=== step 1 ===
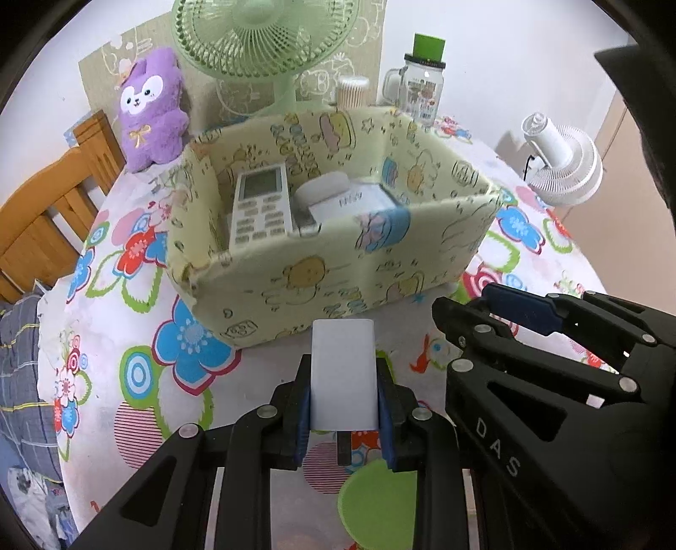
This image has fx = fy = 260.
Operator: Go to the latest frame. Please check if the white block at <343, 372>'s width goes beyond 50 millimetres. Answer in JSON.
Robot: {"answer": false}
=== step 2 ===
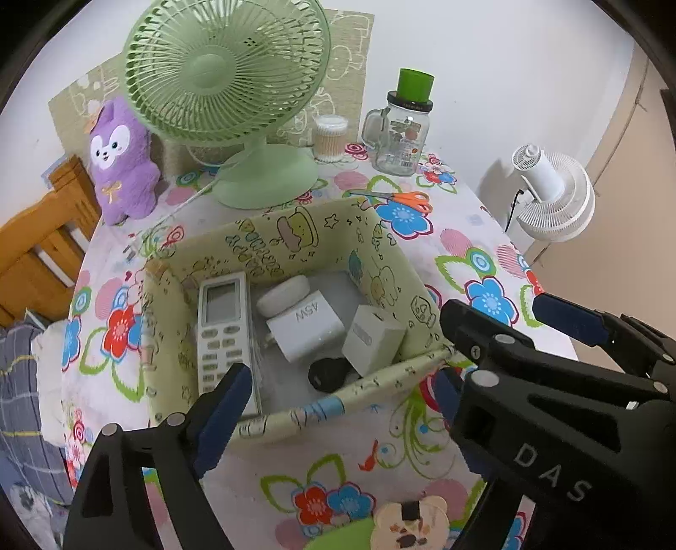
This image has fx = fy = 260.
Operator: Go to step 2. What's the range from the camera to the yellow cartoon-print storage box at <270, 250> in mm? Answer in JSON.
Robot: {"answer_mm": 221}
